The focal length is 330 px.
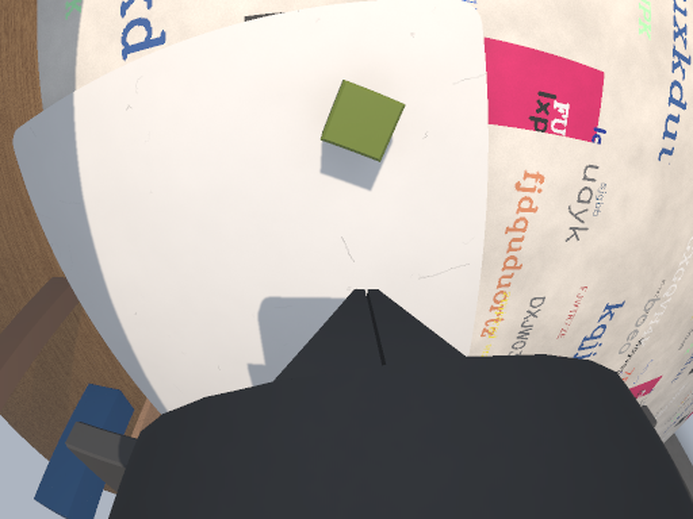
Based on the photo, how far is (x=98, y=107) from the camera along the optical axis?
0.120 meters

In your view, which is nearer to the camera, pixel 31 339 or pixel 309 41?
pixel 309 41

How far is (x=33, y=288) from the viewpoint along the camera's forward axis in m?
1.115

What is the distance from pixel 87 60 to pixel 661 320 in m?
0.505

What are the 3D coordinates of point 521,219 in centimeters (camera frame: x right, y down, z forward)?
(9.8, -2.2, 16.3)

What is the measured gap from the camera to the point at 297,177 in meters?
0.147

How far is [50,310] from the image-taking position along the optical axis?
903 millimetres

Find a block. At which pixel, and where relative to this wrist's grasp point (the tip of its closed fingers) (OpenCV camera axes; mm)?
[362,120], offset (0, -61, 13)

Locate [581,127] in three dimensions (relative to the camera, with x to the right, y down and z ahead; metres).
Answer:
(0.127, -0.072, 0.135)

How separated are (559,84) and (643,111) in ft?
0.242

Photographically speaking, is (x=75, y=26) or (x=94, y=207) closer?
(x=75, y=26)

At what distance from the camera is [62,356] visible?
1.370m

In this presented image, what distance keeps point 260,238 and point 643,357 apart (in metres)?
0.417

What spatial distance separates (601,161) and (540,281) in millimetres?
87

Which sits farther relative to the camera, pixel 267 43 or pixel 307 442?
pixel 267 43

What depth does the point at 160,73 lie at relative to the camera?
116 mm

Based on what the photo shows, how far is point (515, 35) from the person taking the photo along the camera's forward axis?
113 mm

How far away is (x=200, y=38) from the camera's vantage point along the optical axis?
11.0 centimetres
